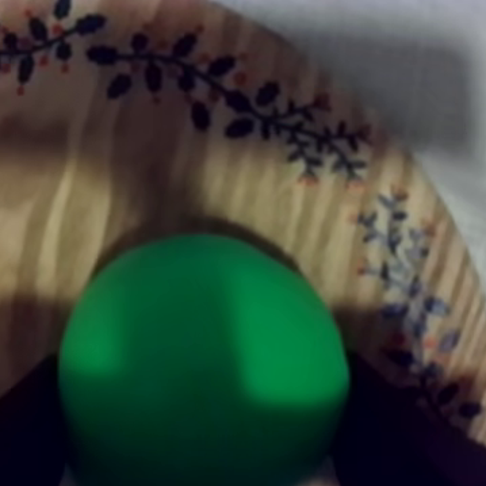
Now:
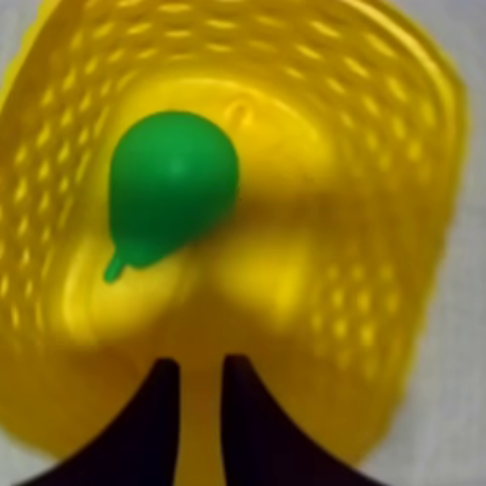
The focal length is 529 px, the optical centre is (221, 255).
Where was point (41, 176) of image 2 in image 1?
out of view
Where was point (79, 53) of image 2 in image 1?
out of view
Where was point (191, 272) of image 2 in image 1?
out of view
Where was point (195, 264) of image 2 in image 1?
out of view
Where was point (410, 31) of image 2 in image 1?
out of view
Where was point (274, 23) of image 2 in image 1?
out of view
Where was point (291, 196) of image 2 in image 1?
out of view
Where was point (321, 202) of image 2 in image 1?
out of view
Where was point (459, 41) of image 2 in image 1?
out of view
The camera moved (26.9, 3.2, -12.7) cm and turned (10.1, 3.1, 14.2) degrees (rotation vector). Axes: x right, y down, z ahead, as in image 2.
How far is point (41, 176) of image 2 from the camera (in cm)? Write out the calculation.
Match in image 1: out of view, so can't triangulate
Depth ≈ 22.7 cm
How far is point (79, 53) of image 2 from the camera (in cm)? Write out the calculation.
Match in image 1: out of view, so can't triangulate
Depth ≈ 21.9 cm
